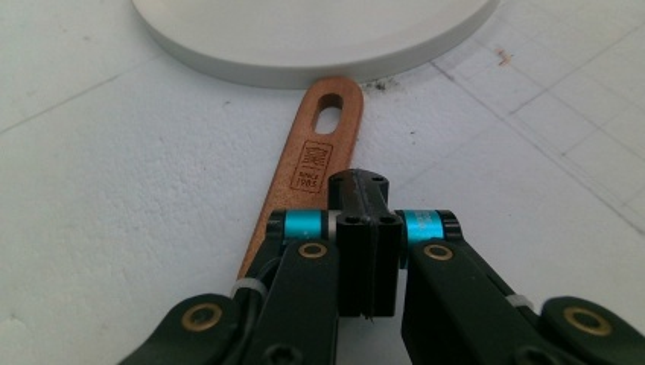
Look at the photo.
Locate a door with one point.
Not in the image.
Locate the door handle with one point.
Not in view.
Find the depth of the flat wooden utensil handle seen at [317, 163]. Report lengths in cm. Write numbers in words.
Twelve centimetres.
